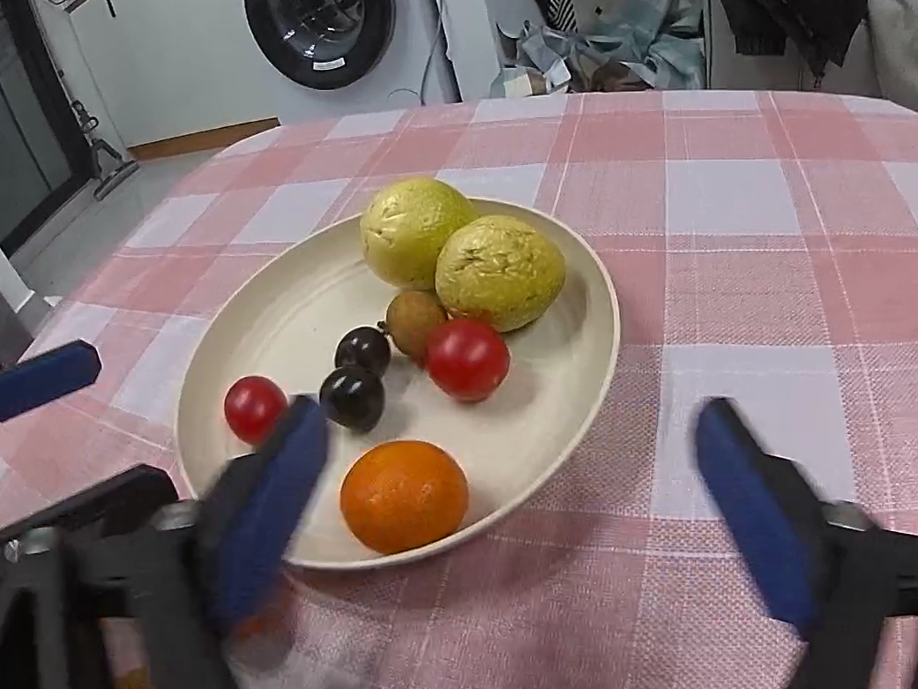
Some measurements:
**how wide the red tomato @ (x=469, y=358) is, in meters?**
around 0.032 meters

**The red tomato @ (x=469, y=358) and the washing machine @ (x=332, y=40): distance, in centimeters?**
around 144.7 centimeters

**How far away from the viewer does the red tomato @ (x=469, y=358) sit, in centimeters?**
around 19.6 centimeters

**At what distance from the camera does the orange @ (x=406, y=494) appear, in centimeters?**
around 14.7 centimeters

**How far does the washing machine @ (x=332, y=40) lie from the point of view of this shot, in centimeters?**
around 137.9 centimeters

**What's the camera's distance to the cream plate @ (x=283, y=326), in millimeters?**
around 264 millimeters

